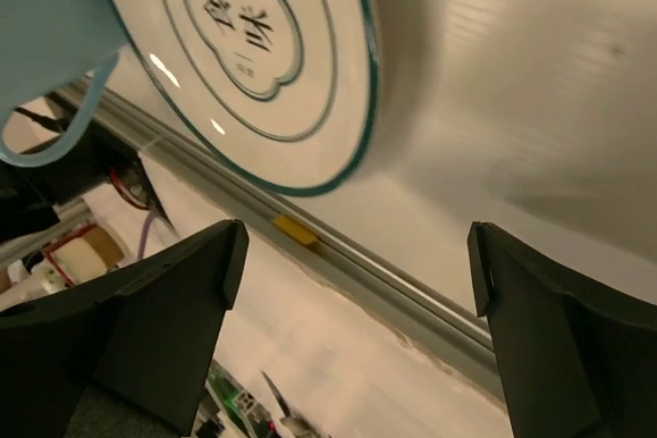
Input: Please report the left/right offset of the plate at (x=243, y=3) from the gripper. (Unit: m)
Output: left by 0.049
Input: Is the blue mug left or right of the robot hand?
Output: left
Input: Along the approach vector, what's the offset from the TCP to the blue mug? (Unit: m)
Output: 0.127
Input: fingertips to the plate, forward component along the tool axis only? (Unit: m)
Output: 0.091
